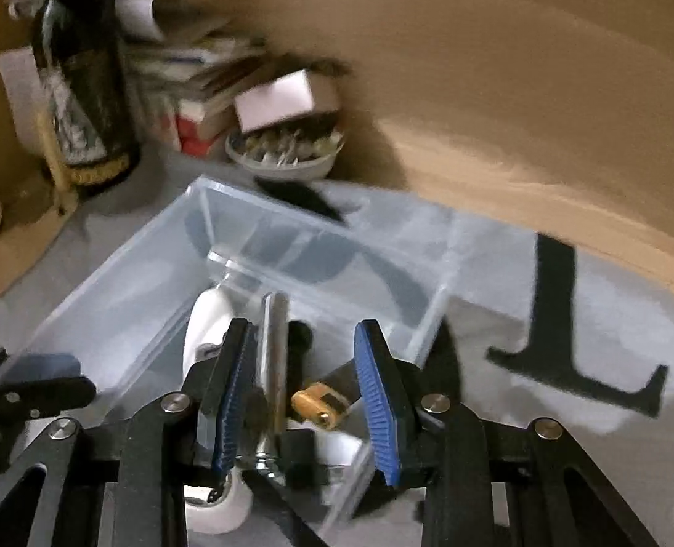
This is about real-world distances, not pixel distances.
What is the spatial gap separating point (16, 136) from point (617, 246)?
68.7 centimetres

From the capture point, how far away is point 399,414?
7.8 centimetres

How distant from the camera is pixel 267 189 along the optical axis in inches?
12.07

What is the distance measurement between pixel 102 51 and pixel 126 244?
166 mm

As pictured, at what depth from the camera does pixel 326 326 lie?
243 mm

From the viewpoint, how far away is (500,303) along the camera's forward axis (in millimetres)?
266

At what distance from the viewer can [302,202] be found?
311 mm

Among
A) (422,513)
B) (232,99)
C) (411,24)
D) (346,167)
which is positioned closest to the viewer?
(422,513)

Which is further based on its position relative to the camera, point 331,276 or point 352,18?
point 352,18

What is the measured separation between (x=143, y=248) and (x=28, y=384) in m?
0.100

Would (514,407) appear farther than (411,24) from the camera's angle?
No

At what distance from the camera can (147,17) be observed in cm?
21.9

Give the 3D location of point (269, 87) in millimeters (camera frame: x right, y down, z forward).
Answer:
(-54, -154, 285)

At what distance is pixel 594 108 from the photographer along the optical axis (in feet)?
0.820

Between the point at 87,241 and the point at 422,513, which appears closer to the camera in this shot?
the point at 422,513

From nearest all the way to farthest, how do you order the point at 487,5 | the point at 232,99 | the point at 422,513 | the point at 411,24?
1. the point at 422,513
2. the point at 487,5
3. the point at 411,24
4. the point at 232,99

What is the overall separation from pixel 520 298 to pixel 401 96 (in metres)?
0.205

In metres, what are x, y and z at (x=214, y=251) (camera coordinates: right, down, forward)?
(-0.085, -0.015, 0.256)

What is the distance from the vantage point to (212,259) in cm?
25.7

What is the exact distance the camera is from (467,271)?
11.13 inches

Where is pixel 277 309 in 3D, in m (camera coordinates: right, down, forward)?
(-0.033, 0.020, 0.209)

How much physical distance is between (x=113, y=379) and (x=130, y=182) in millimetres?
176

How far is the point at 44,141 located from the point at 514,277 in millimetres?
463
